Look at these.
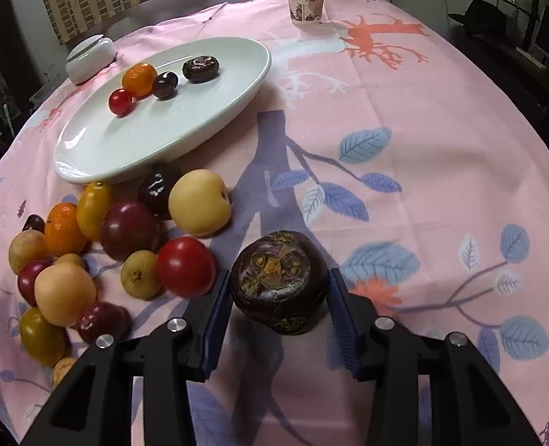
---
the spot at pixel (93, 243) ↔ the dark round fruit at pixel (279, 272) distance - 15.4 cm
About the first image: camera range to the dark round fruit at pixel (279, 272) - 10.5 cm
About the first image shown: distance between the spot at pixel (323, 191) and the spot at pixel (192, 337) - 11.5 cm
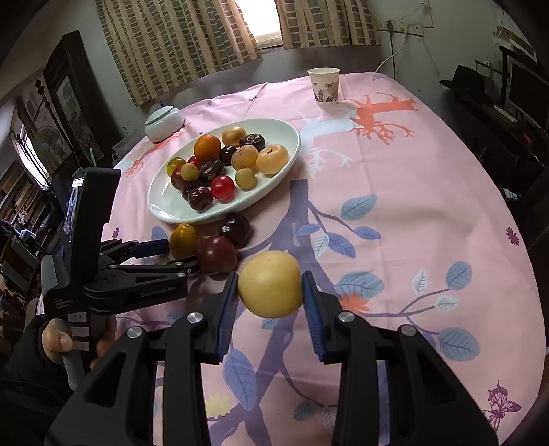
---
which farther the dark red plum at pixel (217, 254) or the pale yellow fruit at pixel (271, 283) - The dark red plum
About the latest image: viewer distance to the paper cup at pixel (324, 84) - 37.0 cm
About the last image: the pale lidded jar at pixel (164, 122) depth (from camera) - 53.5 cm
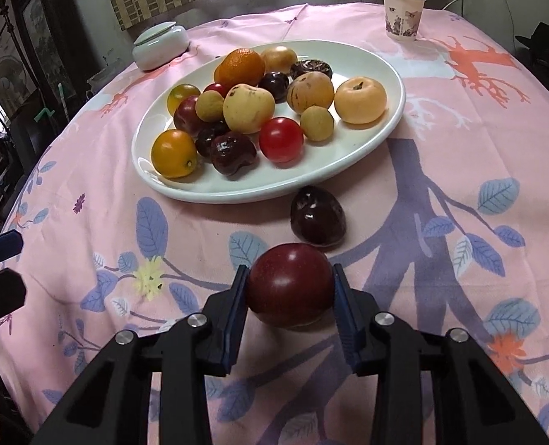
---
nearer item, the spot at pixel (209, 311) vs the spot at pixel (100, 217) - The spot at pixel (209, 311)
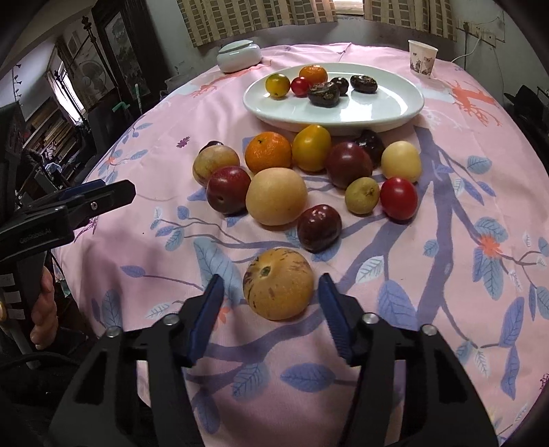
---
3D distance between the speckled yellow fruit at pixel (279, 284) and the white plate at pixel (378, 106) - 26.6 cm
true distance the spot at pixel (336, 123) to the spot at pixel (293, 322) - 16.7 cm
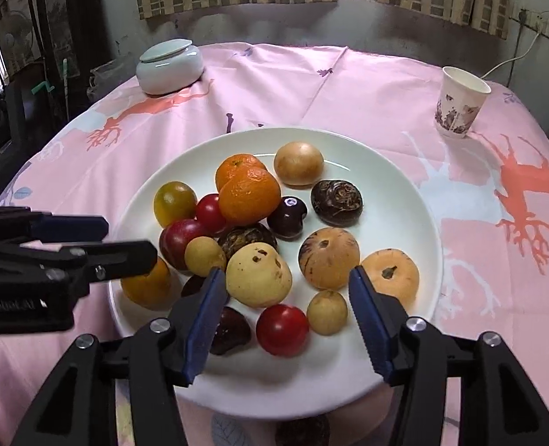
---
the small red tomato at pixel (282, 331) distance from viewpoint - 14.8 cm
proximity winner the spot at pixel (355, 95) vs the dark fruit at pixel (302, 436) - The dark fruit at pixel (302, 436)
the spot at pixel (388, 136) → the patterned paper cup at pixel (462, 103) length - 11.2 cm
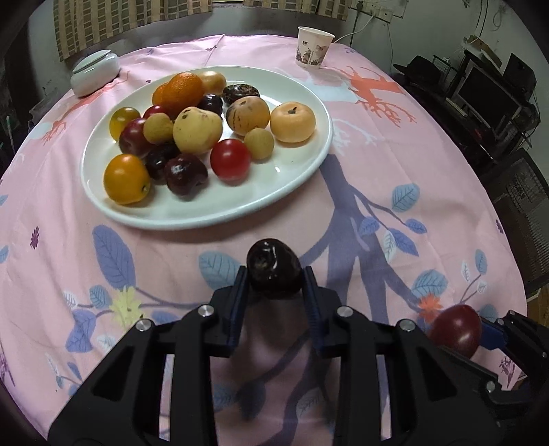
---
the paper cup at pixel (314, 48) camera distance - 29.5 cm
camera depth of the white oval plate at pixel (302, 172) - 14.0 cm
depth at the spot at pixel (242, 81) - 23.9 cm
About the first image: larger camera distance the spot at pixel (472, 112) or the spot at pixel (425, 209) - The spot at pixel (472, 112)
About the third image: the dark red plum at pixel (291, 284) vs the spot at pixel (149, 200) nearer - The dark red plum at pixel (291, 284)
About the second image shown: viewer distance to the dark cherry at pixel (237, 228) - 21.7 cm
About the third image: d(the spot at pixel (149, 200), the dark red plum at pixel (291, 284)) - 16.1 cm
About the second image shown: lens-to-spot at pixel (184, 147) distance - 37.6 cm
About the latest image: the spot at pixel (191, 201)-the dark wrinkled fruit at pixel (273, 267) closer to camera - The dark wrinkled fruit at pixel (273, 267)
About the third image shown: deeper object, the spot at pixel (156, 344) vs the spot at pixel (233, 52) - The spot at pixel (233, 52)
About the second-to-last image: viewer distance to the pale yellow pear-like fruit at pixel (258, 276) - 14.9 cm
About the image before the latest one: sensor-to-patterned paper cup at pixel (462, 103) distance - 25.1 cm
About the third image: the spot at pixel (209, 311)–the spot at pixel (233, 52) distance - 21.7 cm
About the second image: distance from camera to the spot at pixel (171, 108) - 55.1 cm
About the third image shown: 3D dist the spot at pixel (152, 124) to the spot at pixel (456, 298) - 29.7 cm
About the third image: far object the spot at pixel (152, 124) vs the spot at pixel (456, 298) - The spot at pixel (152, 124)
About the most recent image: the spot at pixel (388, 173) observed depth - 19.1 cm
